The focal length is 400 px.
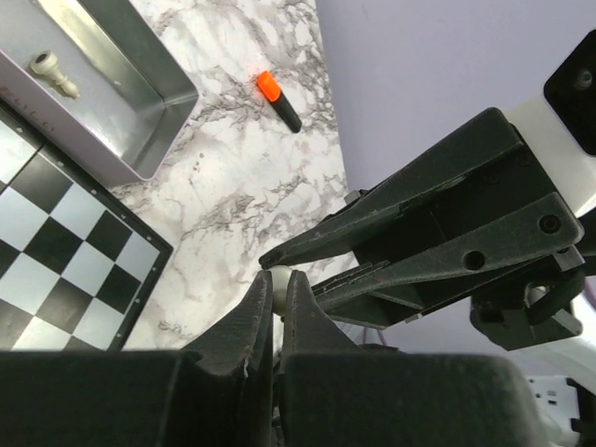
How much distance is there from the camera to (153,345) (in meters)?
0.377

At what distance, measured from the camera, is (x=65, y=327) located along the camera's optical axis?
29.4cm

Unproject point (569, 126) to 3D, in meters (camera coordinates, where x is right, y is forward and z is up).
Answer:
(0.120, 0.175, 0.043)

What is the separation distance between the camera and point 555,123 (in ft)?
0.580

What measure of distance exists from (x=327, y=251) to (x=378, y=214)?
3.2cm

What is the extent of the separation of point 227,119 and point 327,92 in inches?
11.85

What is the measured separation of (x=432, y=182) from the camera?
0.174 m

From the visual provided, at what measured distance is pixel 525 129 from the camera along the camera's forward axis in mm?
179

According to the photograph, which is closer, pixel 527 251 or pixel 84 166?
pixel 527 251

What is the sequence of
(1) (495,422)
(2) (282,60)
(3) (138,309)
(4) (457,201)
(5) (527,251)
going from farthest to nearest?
(2) (282,60) → (3) (138,309) → (4) (457,201) → (5) (527,251) → (1) (495,422)

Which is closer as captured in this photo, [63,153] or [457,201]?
[457,201]

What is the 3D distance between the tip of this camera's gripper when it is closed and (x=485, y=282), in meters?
0.091

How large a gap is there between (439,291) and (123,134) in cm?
30.4

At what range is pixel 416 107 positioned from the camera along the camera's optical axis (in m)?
0.709

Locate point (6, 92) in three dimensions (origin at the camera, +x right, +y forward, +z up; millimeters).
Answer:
(-195, 269, 87)

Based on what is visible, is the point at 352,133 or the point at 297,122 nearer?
the point at 297,122

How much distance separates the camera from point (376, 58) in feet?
2.358

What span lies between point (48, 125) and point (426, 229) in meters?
0.268

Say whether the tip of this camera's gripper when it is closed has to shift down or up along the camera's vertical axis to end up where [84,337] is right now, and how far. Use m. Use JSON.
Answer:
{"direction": "down", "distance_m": 0.066}

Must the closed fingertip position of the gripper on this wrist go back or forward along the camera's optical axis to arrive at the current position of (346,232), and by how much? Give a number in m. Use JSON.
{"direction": "forward", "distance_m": 0.022}

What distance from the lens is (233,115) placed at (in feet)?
1.637

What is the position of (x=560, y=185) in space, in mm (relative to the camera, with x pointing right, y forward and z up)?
(113, 171, 16)

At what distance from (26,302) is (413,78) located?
650mm

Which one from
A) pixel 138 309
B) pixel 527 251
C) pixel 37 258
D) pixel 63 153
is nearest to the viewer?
pixel 527 251

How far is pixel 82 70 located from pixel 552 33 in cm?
62.6

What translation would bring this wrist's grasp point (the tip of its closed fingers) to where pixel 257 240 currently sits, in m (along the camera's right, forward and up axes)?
(-0.047, 0.376, -0.002)

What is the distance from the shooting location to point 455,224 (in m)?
0.189
